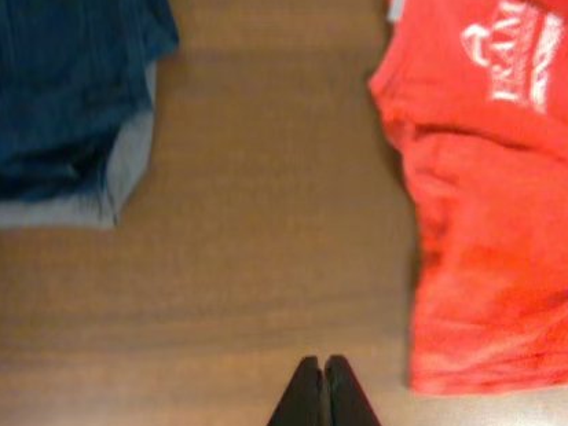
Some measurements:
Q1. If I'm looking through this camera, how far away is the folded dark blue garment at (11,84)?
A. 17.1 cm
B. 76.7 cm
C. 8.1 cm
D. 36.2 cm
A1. D.

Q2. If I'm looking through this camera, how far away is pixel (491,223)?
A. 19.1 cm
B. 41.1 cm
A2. B.

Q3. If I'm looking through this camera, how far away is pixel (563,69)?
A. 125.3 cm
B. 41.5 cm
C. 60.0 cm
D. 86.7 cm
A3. B.

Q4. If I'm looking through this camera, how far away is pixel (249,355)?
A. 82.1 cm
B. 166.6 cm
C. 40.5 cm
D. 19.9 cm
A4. C.

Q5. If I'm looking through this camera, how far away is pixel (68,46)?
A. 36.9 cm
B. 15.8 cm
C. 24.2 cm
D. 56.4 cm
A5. A.

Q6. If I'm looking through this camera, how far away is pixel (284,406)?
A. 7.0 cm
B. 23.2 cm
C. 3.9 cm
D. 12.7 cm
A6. A.

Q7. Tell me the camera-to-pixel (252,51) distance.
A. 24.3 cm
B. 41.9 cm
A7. B.

